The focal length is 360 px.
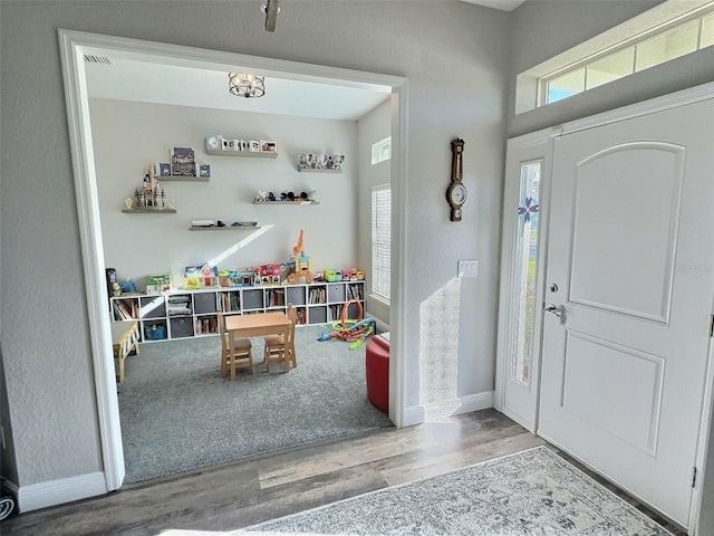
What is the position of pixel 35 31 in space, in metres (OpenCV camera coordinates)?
(-1.52, -1.11, 1.70)

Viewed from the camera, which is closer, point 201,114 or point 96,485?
point 96,485

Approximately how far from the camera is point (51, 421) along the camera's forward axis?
6.33 ft

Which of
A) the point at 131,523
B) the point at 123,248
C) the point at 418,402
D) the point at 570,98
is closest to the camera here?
the point at 131,523

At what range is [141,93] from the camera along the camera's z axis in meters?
4.35

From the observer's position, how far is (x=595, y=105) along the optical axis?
6.85 ft

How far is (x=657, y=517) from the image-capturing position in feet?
6.00

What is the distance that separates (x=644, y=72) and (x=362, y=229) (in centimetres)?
411

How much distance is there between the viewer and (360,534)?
1.75m

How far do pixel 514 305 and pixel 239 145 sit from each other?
413 cm

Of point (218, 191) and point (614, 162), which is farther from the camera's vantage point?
point (218, 191)

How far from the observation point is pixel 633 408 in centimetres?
196

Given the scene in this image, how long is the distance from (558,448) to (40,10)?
12.4 ft

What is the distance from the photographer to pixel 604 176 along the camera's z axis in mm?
2043

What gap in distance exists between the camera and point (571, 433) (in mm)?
2305

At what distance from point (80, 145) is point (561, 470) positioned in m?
3.23

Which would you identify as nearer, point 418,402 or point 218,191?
point 418,402

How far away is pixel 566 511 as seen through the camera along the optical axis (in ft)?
6.15

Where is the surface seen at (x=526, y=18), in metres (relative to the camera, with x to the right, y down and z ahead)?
(1.16, -1.72, 2.48)

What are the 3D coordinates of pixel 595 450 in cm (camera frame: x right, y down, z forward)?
(143, 110, 217)

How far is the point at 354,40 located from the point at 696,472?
9.64 feet

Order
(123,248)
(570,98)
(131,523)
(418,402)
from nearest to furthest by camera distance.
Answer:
(131,523), (570,98), (418,402), (123,248)

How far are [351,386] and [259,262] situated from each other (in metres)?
2.74
